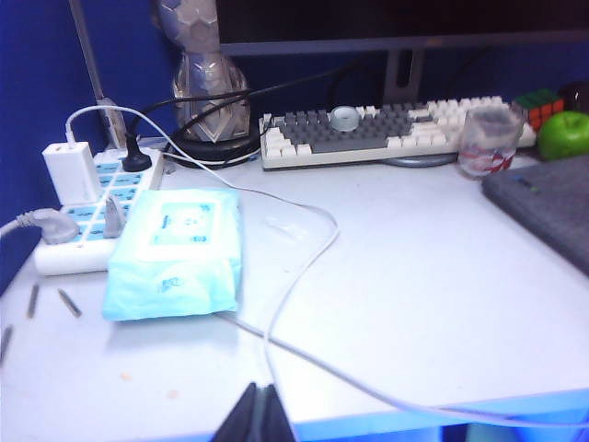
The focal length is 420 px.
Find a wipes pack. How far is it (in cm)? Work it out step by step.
Location: (176, 250)
Endpoints: (111, 255), (241, 255)
Span in the image = 241 - 111 = 130 px
Actual span ≈ 12.0 cm
Distance from the camera = focal length * actual span / span in the image = 420 * 12.0 / 130 = 38.8 cm
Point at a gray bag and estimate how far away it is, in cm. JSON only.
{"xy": [548, 197], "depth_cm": 53.0}
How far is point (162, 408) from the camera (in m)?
0.319
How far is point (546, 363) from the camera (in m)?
0.344
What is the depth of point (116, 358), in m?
0.360
